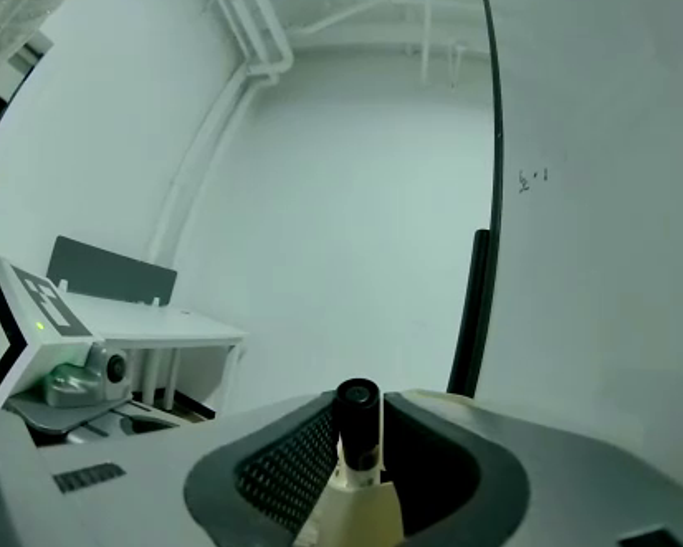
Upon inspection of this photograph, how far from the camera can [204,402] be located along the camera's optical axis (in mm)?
1633

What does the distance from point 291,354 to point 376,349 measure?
1.832ft

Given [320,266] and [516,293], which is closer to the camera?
[516,293]

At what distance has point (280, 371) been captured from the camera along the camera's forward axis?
5.321 ft

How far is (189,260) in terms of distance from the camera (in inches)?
70.92

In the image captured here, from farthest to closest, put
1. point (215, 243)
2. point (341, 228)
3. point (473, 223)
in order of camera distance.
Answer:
point (215, 243), point (341, 228), point (473, 223)

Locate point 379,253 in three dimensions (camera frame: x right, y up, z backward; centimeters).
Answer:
(22.7, 11.8, -147.7)

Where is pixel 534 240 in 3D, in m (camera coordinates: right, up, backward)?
(0.135, 0.022, -0.146)

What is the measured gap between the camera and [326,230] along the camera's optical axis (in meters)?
1.565

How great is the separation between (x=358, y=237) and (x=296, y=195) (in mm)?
512

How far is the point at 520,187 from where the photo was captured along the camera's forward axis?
175 millimetres

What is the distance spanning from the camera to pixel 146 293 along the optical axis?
1.452 metres

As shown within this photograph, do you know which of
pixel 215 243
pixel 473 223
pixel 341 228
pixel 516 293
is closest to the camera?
pixel 516 293

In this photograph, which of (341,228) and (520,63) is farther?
(341,228)

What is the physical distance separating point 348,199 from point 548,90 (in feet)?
4.719

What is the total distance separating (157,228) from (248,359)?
3.675ft

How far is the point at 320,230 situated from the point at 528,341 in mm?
1500

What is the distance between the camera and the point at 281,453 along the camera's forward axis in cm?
6.8

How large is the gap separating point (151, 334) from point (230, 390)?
831 mm

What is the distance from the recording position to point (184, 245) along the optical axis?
1.699 meters

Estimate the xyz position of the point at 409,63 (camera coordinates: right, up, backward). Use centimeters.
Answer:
(47.5, 151.5, -143.0)

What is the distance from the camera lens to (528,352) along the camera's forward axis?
12.9 cm

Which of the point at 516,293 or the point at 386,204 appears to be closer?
the point at 516,293
